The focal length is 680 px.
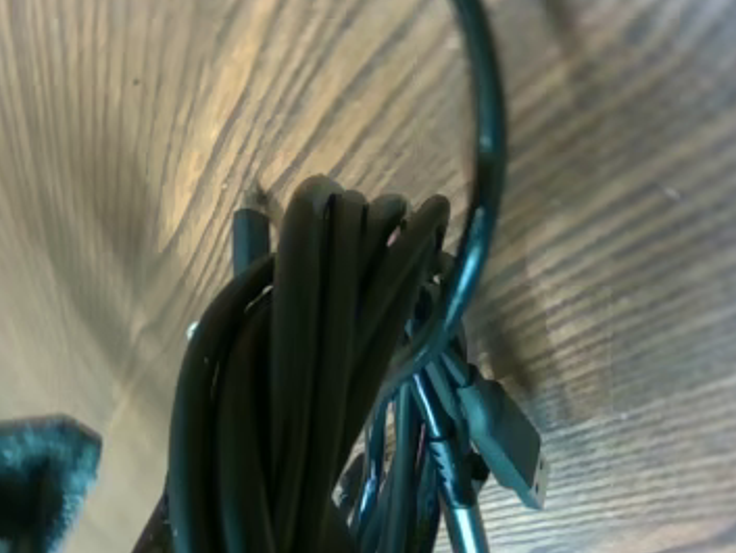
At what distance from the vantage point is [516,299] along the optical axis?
0.524 feet

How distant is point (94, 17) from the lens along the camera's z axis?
19.5 centimetres

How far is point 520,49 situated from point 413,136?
33 millimetres

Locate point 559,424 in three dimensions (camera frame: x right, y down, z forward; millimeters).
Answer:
(47, 36, 176)

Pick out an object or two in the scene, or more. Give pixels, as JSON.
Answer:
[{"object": "cables", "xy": [301, 364]}]

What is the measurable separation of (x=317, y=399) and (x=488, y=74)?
79 millimetres

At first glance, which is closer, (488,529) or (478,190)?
(478,190)

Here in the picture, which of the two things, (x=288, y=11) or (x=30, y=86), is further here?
(x=30, y=86)

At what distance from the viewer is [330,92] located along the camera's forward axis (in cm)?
15.6

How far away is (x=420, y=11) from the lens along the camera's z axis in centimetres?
13.0

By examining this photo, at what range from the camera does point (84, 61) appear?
21.5 centimetres

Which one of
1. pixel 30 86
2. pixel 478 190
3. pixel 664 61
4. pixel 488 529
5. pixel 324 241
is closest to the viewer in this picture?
pixel 324 241

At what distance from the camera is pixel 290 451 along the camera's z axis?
0.07 meters

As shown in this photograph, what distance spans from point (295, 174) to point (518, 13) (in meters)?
0.08

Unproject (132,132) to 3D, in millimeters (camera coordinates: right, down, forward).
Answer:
(-81, -49, 222)

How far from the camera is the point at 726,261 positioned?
125 mm

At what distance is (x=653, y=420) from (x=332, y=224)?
0.10 metres

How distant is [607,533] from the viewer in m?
0.19
